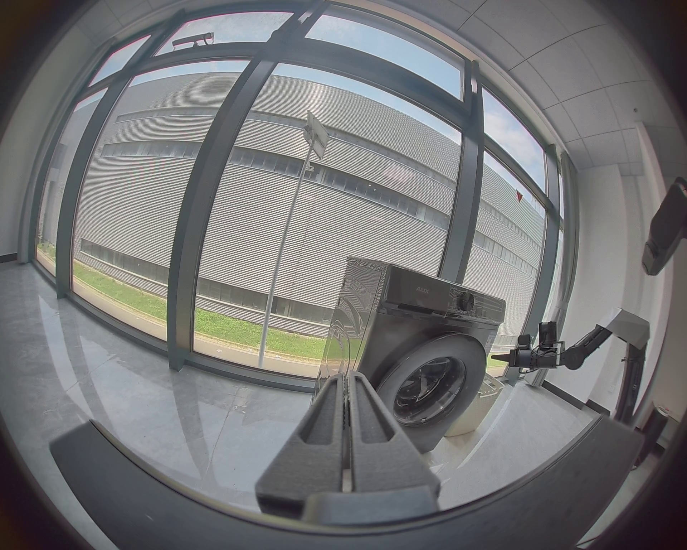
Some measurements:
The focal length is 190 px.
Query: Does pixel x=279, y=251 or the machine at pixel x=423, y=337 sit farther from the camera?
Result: Pixel x=279, y=251.
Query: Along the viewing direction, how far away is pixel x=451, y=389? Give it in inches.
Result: 24.0 in.
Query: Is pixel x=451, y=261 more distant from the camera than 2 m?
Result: No.
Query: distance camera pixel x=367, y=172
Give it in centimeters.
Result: 98.9 cm.
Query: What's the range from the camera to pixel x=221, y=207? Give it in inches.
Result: 34.3 in.
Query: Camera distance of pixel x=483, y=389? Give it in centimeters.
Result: 92.6 cm.
